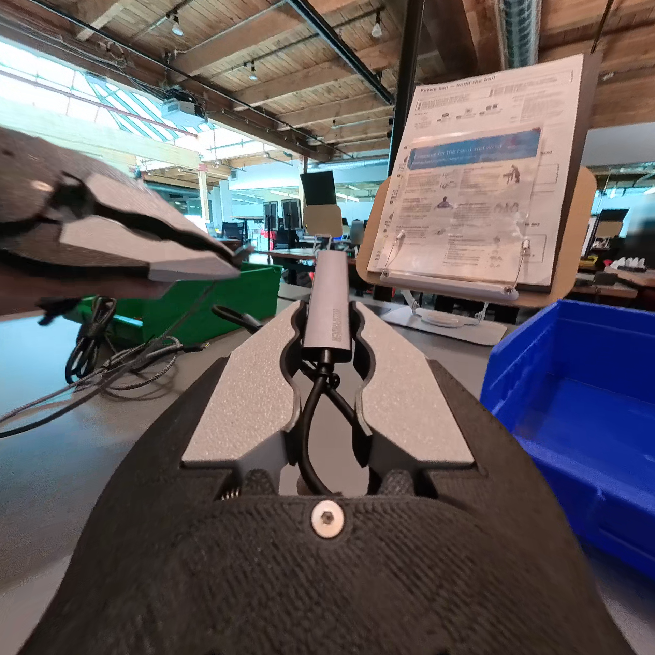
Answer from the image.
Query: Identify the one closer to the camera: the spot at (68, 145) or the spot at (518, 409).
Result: the spot at (518, 409)
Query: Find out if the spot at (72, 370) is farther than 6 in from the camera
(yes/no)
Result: yes
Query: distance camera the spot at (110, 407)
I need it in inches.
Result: 10.5 in
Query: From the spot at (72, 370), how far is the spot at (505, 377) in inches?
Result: 16.9 in
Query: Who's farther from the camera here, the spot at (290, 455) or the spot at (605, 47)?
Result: the spot at (605, 47)
